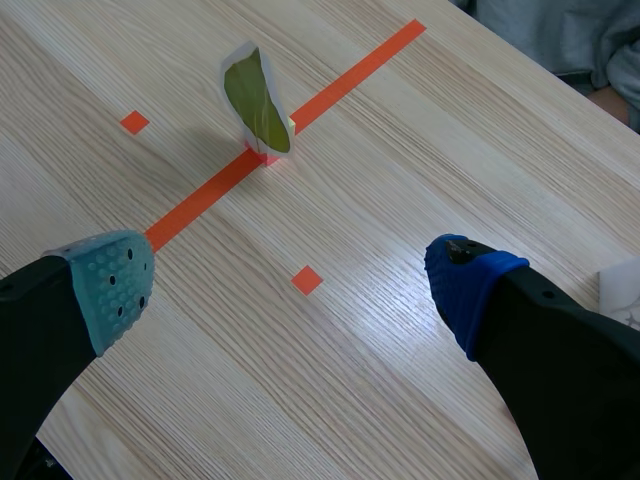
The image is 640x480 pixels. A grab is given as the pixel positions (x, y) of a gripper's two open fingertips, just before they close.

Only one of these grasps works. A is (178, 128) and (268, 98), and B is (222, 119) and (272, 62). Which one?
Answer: B

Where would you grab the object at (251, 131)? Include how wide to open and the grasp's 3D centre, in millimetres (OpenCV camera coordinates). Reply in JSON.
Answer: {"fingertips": [[232, 123], [287, 72]], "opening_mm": 70, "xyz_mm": [-53, -115, 320]}

